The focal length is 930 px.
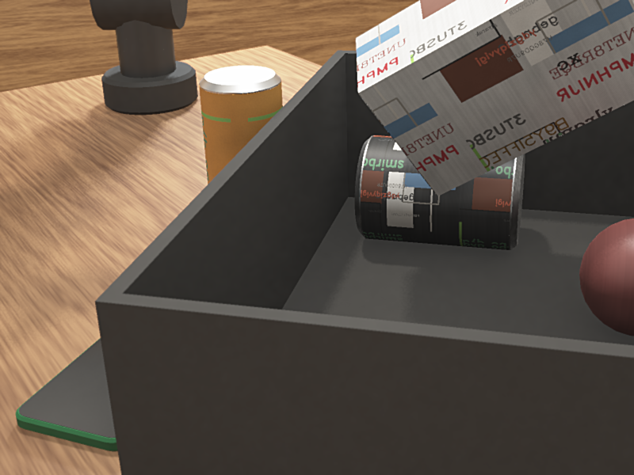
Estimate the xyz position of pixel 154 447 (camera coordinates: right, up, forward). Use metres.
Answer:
(-0.067, -0.086, 0.383)

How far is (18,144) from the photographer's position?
903mm

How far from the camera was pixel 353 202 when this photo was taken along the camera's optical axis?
0.74 m

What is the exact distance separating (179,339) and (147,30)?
0.66 metres

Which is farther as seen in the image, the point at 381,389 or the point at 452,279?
the point at 452,279

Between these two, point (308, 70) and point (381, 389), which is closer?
point (381, 389)

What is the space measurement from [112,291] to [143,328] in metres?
0.02

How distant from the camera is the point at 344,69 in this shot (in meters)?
0.70

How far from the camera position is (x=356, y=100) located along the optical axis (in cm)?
71.2

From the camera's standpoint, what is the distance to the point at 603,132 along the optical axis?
0.68 meters

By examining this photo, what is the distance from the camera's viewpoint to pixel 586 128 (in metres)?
0.68

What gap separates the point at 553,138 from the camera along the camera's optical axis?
22.51 inches

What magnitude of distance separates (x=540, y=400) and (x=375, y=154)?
0.33 m

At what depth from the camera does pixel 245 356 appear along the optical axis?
351mm

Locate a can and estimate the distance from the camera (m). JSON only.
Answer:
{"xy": [429, 215], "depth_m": 0.624}

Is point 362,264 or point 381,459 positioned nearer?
point 381,459

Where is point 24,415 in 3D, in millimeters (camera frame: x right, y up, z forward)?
(-152, -92, 483)

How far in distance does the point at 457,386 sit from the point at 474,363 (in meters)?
0.01
